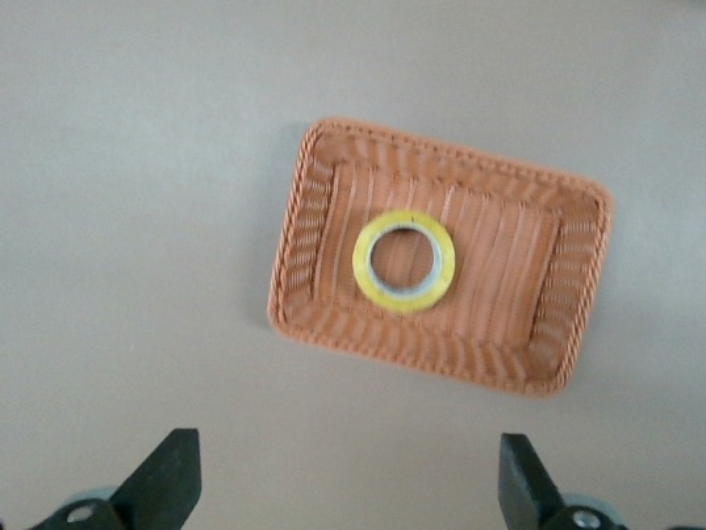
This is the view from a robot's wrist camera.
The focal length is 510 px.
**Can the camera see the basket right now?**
Yes.

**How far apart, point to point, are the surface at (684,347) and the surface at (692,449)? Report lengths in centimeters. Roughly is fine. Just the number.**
13

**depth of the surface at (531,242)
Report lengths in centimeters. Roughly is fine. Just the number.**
60

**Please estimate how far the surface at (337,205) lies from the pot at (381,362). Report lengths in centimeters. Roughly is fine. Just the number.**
Not in this picture.

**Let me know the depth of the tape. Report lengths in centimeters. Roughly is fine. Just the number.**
61

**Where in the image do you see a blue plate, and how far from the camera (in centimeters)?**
Not in this picture.

